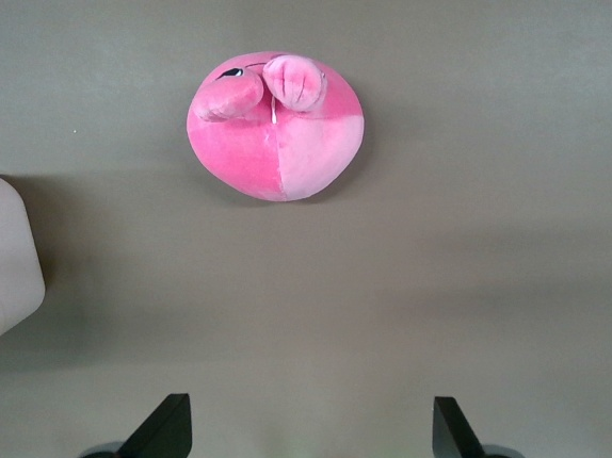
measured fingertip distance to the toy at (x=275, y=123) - 0.284 meters
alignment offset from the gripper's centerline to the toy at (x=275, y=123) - 0.049 meters to the left, then 0.157 meters up
